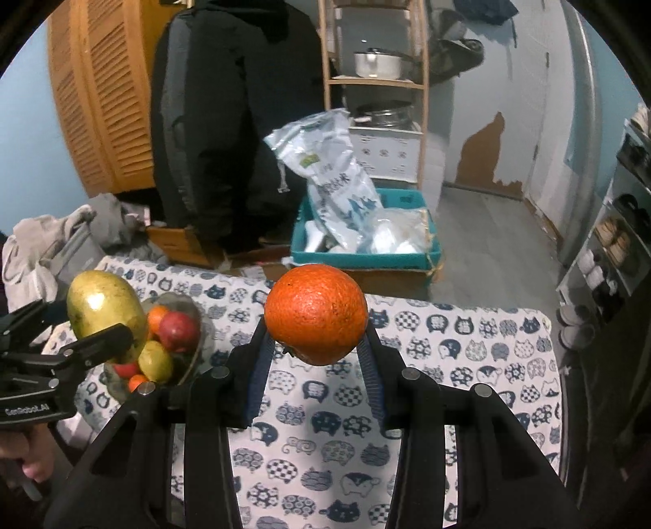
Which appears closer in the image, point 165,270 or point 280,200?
point 165,270

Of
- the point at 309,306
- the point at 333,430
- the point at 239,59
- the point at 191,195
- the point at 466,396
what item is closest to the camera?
the point at 466,396

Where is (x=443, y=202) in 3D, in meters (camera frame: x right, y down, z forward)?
(0.755, -0.359, 1.304)

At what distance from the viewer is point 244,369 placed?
0.076m

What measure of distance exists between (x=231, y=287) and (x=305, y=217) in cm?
30.8

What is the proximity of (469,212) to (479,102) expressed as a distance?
67.9 centimetres

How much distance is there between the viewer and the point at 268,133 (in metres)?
0.549

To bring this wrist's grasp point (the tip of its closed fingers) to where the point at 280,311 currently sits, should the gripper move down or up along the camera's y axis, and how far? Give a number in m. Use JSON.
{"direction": "up", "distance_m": 0.018}

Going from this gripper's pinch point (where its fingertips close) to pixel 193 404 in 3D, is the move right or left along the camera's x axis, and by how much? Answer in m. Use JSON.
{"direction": "left", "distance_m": 0.035}

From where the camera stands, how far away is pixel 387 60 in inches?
20.32

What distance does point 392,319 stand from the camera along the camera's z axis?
383mm

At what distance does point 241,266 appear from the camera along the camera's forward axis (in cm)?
90.1

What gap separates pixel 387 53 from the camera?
50.7 centimetres

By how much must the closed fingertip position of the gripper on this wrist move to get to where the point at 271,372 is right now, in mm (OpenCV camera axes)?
(-65, 125, 217)

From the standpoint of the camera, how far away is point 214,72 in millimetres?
430

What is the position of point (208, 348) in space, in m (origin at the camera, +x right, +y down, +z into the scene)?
(-0.173, 0.140, 0.369)

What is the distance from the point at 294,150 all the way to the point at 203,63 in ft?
1.094

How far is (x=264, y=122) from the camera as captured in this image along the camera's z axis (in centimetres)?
53.3

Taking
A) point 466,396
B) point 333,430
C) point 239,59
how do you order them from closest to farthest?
point 466,396 < point 333,430 < point 239,59

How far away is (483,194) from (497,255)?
626 millimetres

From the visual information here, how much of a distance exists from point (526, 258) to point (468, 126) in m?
0.821

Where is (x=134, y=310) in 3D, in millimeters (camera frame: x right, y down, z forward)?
(-118, 31, 132)

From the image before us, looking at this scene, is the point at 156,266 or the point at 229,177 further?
the point at 229,177

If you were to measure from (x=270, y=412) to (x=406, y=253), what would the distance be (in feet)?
1.333

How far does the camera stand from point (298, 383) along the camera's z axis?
33.5cm

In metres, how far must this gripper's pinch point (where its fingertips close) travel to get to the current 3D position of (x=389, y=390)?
0.065

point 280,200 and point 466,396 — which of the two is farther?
point 280,200
